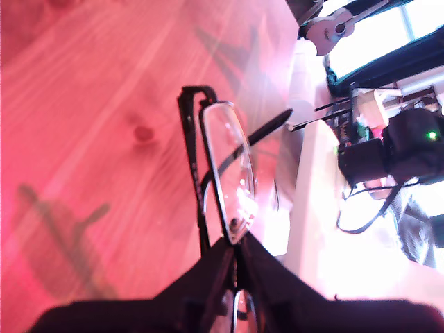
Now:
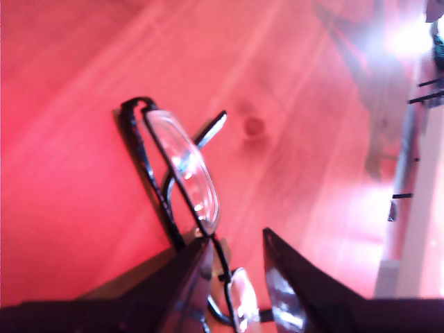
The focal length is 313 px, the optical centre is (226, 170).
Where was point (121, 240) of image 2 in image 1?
[20, 225]
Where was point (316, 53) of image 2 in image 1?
[199, 76]
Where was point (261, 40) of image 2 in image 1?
[147, 65]
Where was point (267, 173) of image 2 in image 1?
[157, 171]
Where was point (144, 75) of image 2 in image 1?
[38, 91]
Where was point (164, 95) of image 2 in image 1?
[56, 107]
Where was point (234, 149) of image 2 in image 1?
[125, 151]
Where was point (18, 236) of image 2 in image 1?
out of view
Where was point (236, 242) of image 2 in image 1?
[130, 227]
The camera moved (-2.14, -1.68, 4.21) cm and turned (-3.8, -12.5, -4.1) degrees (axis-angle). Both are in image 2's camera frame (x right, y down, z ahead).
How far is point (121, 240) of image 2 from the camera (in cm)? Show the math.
In image 1: (20, 225)
Lens distortion: small
Corrected for the turn = (20, 225) rotated by (3.8, 12.5, 4.1) degrees = (106, 188)
Parallax in y = 188 − 240 = -52 px
Pixels from centre = 188 − 170 = 18 px
Depth = (focal length × move down − pixels from centre × move ahead) ÷ parallax = (313 × (-1.68) − 18 × 4.21) ÷ (-52) = (-525.84 − 75.78) ÷ (-52) = -601.62 ÷ (-52) = 11.6 cm
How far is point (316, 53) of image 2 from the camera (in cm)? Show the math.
In image 1: (199, 76)
Lens distortion: small
Corrected for the turn = (199, 76) rotated by (3.8, 12.5, 4.1) degrees = (276, 53)
Parallax in x = 276 − 316 = -40 px
Pixels from centre = 276 − 226 = 50 px
Depth = (focal length × move right − pixels from centre × move ahead) ÷ parallax = (313 × (-2.14) − 50 × 4.21) ÷ (-40) = (-669.82 − 210.5) ÷ (-40) = -880.32 ÷ (-40) = 22.0 cm
